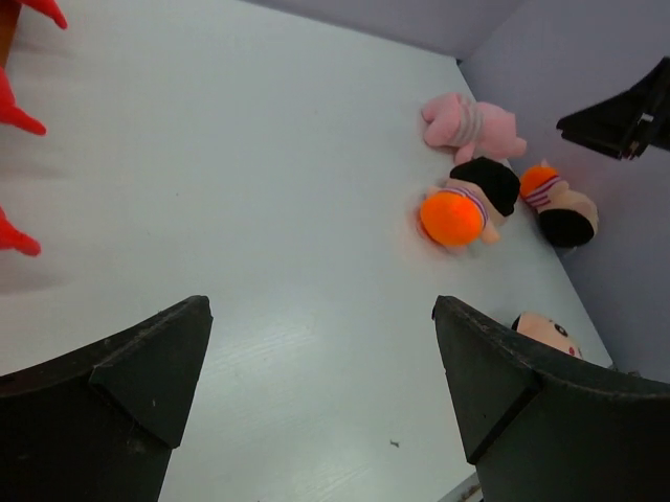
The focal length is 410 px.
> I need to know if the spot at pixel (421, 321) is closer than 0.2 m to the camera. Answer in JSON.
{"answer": false}
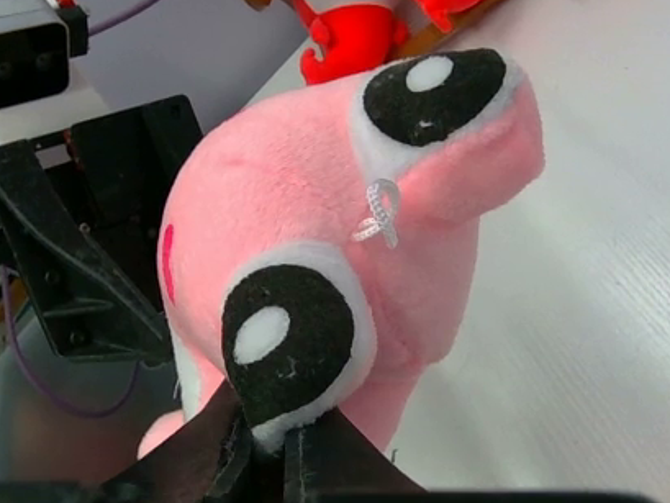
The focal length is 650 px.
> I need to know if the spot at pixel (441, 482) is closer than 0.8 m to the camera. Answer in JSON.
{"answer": true}
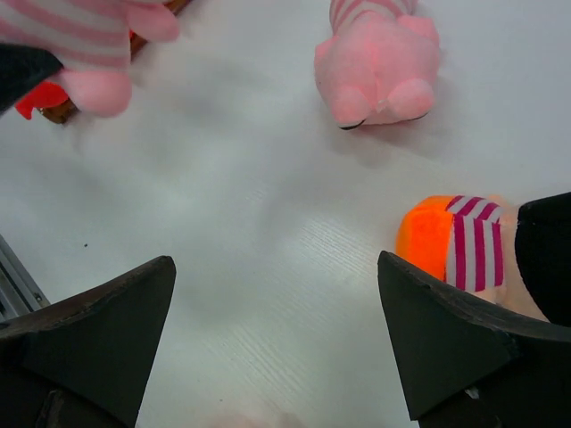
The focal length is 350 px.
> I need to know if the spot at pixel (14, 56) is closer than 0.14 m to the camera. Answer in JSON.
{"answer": false}
